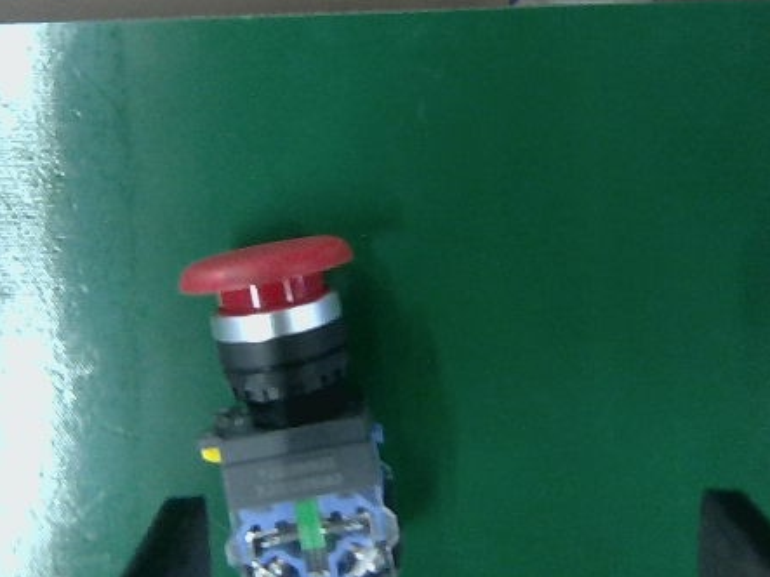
What direction, left or right, puts the gripper in line with the red-capped button at (265, 277)?
Left.
To have my jaws aim straight at the red-capped button at (265, 277), which way in my camera view: up or down?
Up.
